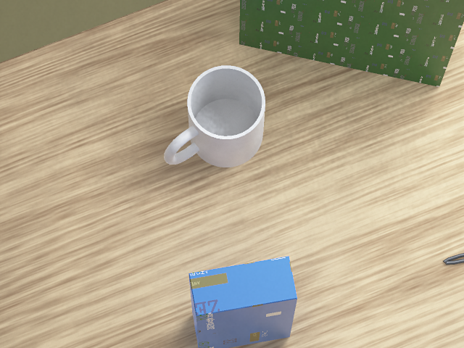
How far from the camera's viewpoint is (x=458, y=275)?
5.229 ft

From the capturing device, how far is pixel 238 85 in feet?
5.229

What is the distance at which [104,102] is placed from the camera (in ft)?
5.388

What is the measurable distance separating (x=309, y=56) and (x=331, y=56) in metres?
0.025

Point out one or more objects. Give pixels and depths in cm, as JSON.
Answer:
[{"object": "box", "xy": [243, 303], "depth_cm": 140.7}]

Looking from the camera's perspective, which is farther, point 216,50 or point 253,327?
point 216,50

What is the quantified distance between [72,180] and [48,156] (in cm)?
3.4

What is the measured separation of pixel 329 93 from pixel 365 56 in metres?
0.058

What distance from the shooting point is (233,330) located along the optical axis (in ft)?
4.906

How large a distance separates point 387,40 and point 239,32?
15.5cm

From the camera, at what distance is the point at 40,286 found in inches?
62.57

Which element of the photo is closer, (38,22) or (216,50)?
(216,50)

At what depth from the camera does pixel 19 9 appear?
2429 mm

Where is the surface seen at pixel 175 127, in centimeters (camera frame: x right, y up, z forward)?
(-5.6, 4.6, 163.5)

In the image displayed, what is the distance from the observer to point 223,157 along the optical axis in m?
1.592

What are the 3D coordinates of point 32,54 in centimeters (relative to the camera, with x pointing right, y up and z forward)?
(-20.0, 12.0, 165.6)

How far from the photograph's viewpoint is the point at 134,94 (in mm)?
1645

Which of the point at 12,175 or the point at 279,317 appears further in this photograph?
the point at 12,175
